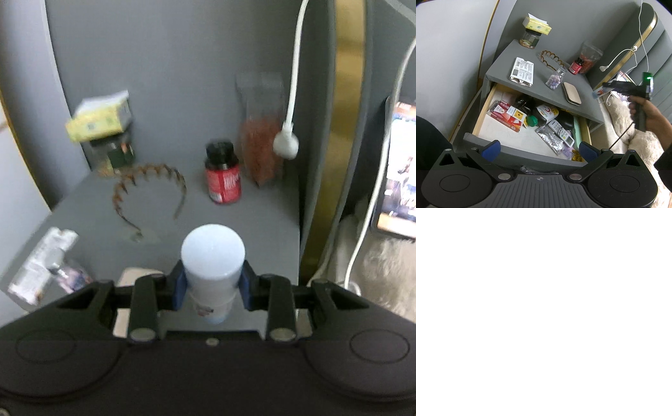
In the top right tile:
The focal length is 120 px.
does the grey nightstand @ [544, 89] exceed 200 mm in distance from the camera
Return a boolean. true
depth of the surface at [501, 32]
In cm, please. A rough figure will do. 55 cm
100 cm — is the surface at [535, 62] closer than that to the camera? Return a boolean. true
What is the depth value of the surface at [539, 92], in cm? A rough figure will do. 37 cm
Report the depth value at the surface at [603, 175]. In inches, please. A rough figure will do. 2 in
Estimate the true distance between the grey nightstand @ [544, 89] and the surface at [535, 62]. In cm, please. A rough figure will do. 18 cm
